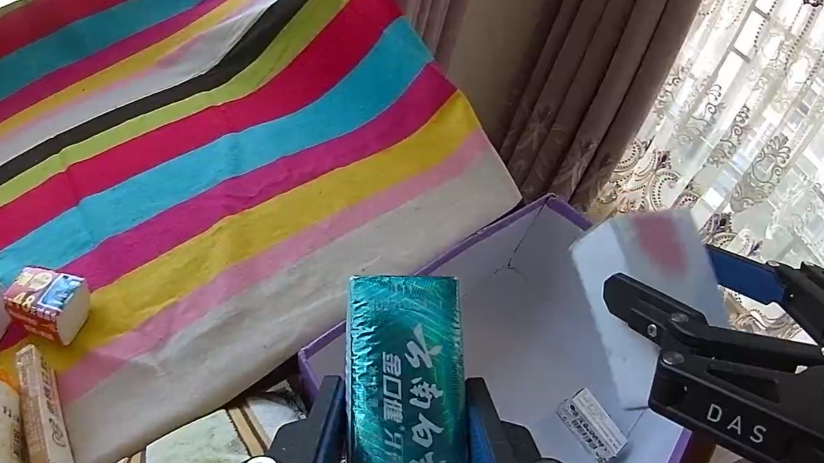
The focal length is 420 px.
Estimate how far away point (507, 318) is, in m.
0.429
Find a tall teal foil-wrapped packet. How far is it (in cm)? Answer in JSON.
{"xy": [406, 377], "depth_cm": 10.2}
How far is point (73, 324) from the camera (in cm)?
21.0
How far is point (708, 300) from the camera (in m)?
0.163
